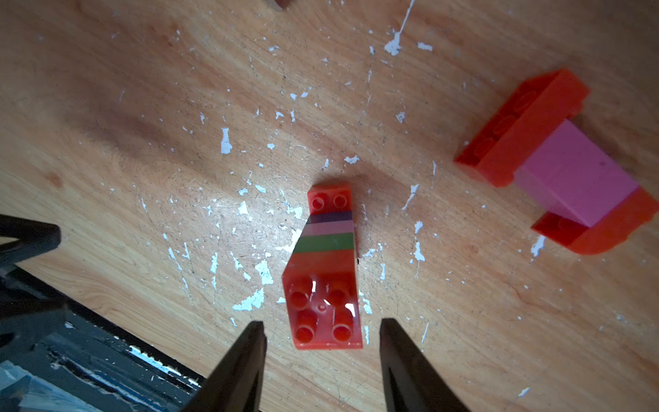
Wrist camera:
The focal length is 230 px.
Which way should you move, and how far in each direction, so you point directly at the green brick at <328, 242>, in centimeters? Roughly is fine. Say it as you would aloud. Right: zero centimetres / up: one centimetre
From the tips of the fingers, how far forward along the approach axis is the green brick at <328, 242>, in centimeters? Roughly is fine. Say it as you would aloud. Five centimetres
